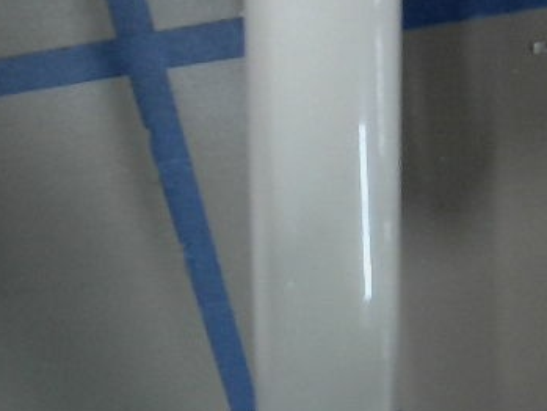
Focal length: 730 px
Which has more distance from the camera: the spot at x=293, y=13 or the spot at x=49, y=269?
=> the spot at x=49, y=269
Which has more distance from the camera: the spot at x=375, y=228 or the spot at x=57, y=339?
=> the spot at x=57, y=339
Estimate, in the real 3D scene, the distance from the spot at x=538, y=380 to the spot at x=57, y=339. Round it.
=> 6 inches
